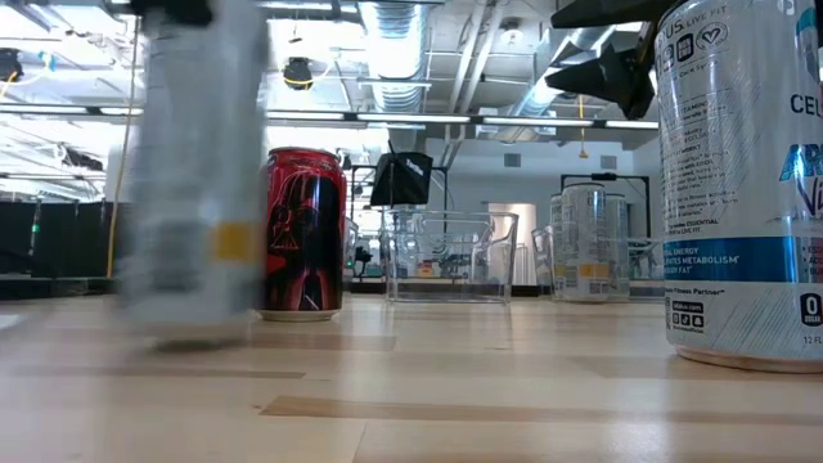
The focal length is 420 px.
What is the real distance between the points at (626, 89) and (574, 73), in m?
0.048
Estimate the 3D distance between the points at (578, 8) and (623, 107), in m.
0.115
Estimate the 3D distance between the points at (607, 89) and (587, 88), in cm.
1.8
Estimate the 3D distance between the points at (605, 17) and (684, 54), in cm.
8.4
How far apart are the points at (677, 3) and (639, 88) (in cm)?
10.7
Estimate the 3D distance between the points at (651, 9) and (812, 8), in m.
0.130
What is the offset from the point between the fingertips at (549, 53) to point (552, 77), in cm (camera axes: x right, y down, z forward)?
1.2, 1.0, 2.9
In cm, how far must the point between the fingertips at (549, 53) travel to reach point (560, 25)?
3.5
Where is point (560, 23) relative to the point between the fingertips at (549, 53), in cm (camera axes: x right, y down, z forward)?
-0.4, -0.8, -3.6
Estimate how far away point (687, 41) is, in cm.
32.6
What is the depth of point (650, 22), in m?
0.336
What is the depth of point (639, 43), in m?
0.361
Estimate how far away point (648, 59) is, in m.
0.371
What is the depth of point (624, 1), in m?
0.298
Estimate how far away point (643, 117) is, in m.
0.406
